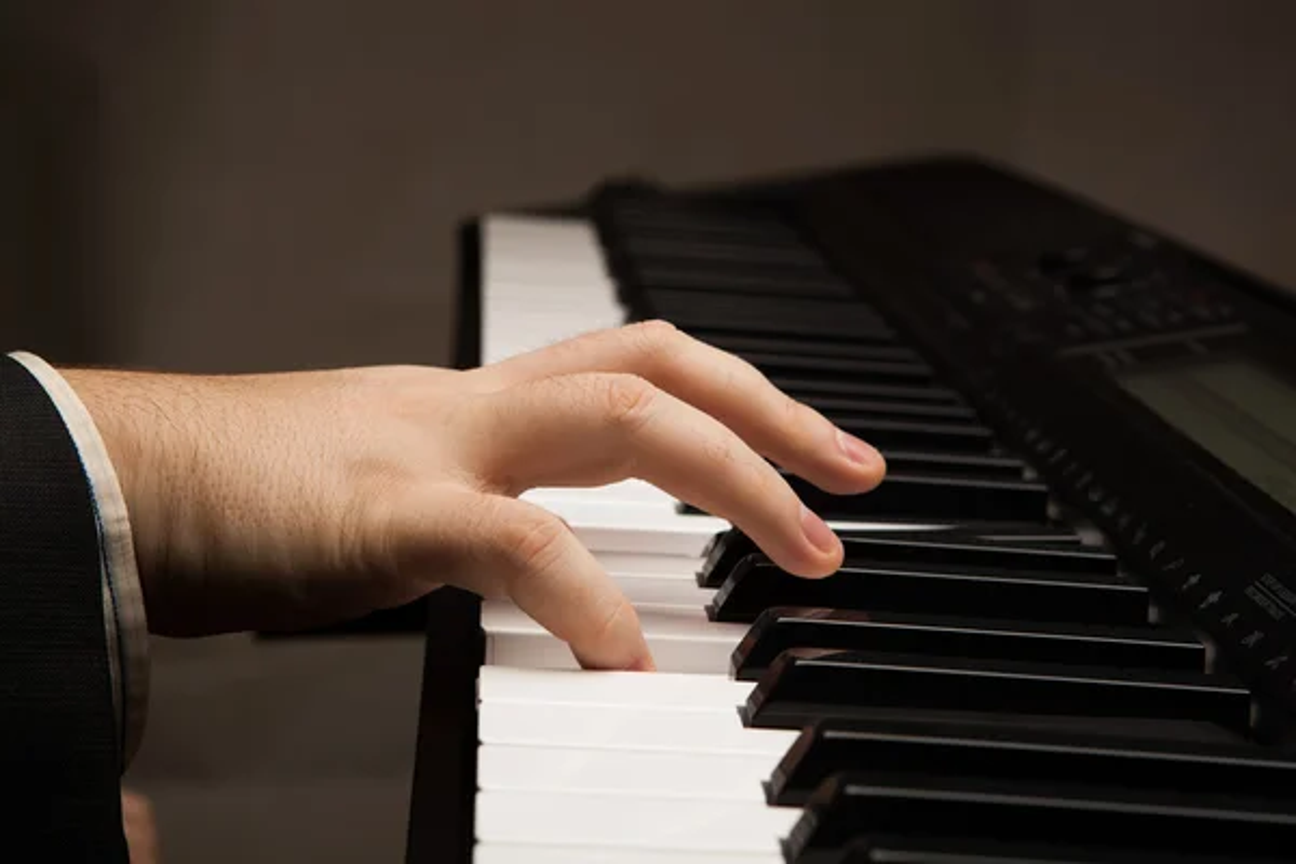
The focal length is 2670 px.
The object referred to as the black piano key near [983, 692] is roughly 3.3 inches long.
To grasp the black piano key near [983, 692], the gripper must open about 0.4 inches.
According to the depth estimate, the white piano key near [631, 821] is 16.3 inches from the camera.
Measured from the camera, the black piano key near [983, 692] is 18.2 inches away.
